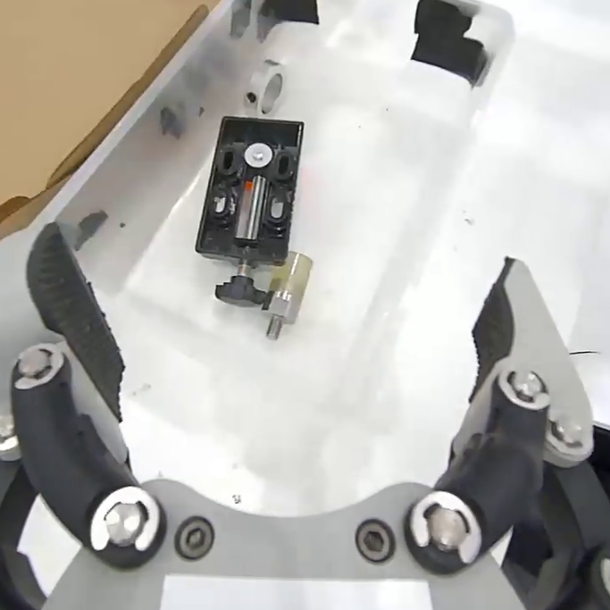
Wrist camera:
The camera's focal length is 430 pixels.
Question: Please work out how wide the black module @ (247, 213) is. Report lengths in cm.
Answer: 6.1

